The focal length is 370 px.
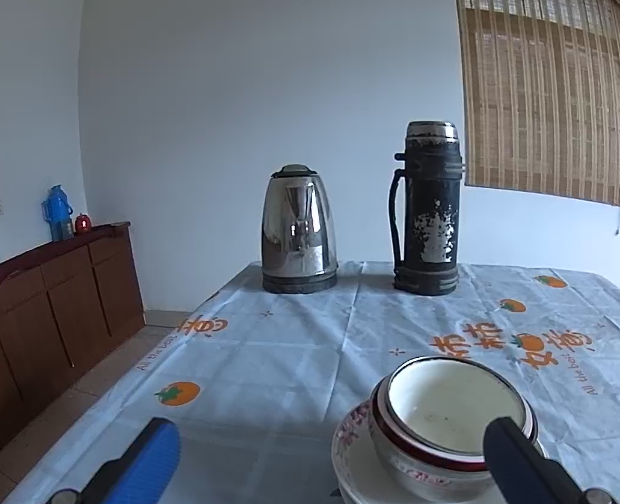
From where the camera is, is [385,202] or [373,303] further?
[385,202]

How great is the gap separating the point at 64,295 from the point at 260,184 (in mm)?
1335

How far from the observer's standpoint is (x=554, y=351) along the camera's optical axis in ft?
1.463

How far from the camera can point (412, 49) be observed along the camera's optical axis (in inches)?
68.50

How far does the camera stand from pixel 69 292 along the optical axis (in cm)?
184.1

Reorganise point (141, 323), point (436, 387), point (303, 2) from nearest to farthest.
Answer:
point (436, 387)
point (303, 2)
point (141, 323)

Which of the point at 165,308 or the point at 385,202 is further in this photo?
the point at 165,308

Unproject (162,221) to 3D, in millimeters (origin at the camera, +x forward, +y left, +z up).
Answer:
(2338, 985, 234)

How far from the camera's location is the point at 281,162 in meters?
2.057

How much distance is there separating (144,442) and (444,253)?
659 mm

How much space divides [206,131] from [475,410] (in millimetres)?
2193

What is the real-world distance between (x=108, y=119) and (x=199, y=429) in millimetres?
2619

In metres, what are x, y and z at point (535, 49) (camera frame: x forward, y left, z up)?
(1.572, -1.225, 1.226)

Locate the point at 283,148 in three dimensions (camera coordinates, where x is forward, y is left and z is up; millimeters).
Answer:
(2034, 152, 589)

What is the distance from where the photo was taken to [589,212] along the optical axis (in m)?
1.680

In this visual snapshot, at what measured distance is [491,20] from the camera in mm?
1601

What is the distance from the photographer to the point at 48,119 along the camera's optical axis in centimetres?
204.4

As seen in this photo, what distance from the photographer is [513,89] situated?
1.675 m

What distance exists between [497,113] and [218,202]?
1697 millimetres

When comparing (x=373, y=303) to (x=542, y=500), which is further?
(x=373, y=303)

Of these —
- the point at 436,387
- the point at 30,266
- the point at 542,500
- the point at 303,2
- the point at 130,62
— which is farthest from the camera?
the point at 130,62

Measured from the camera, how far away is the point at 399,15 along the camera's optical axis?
1.704 metres

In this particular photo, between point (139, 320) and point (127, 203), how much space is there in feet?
2.808
